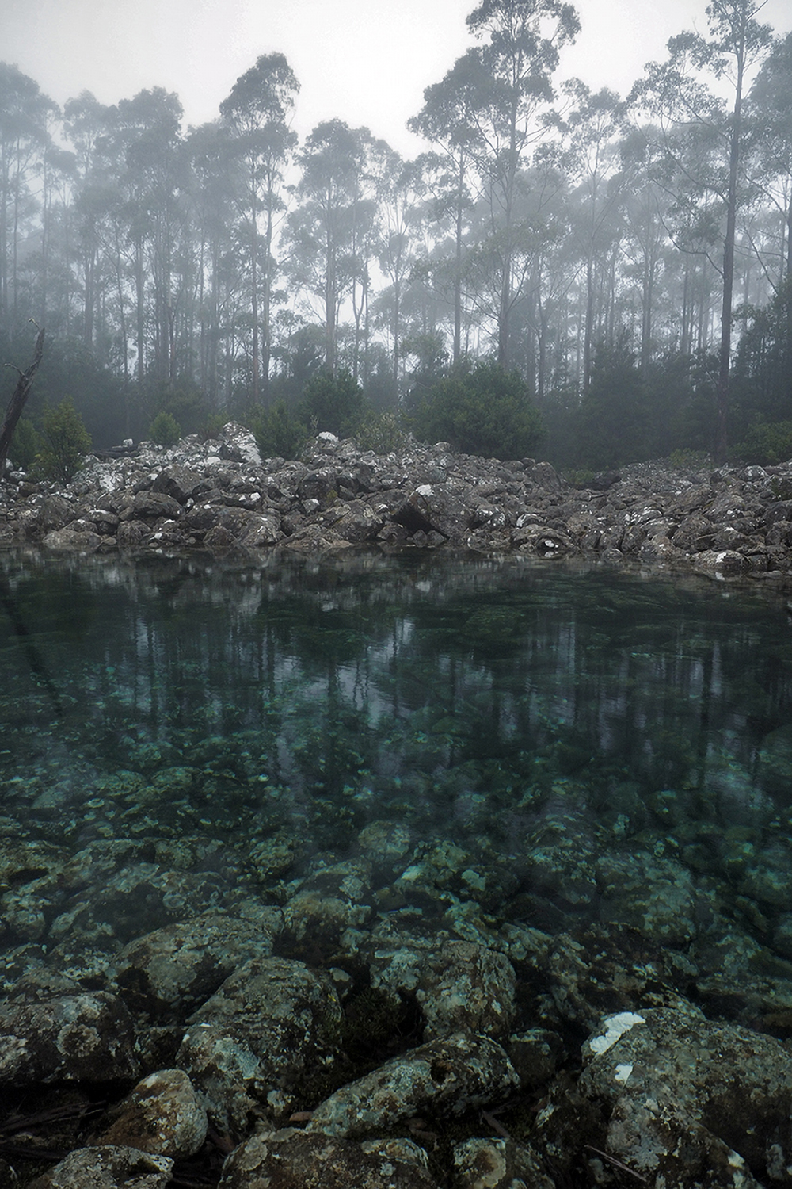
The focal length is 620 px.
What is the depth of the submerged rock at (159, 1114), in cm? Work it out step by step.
Opposite edges: (99, 1137), (205, 1136)
Actual span ≈ 22.4 cm
Span in the image = √((205 − 99)² + (1137 − 1136)²) = 106 px
Distance = focal length × actual span / span in the image = 620 × 22.4 / 106 = 131.0 cm
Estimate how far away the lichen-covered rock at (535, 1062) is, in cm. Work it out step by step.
Opposite edges: (535, 1028), (535, 1088)
Actual span ≈ 15.9 cm
Span in the image = 1088 − 1028 = 60 px
Distance = focal length × actual span / span in the image = 620 × 15.9 / 60 = 164.3 cm
